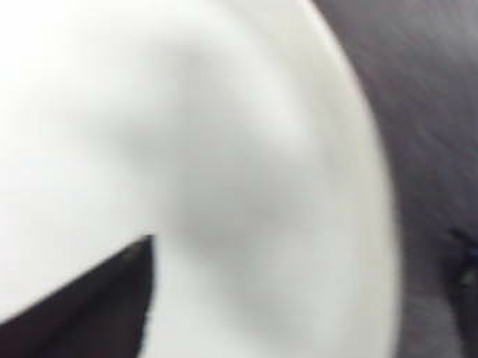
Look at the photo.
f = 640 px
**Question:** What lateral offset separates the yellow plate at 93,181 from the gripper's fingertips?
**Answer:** left by 6.7 cm

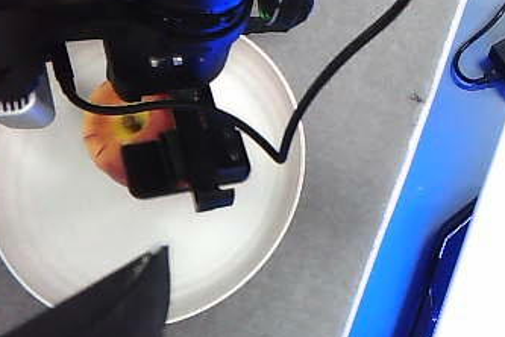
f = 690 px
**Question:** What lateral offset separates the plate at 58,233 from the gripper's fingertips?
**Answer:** left by 18.6 cm

